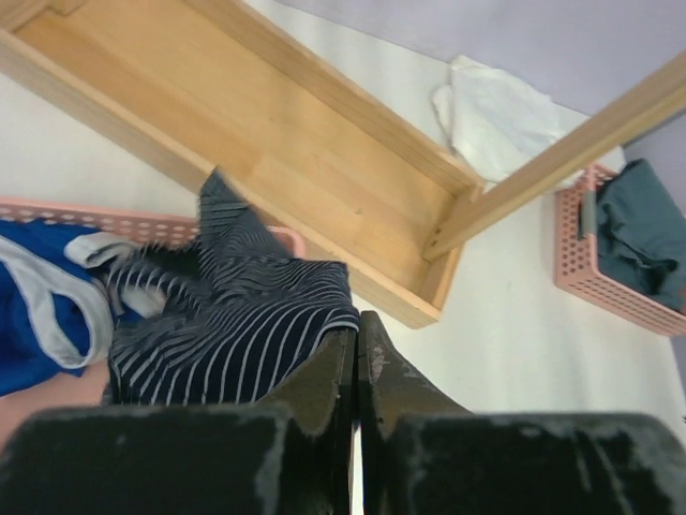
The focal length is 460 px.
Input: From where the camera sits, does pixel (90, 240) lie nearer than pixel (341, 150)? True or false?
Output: true
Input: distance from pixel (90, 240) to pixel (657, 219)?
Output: ~30.7 in
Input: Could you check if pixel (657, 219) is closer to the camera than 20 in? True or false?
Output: false
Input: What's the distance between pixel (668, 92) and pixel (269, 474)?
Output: ~16.8 in
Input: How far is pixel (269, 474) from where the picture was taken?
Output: ~1.3 in
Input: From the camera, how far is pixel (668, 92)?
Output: ~13.5 in
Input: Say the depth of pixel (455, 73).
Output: ~29.9 in
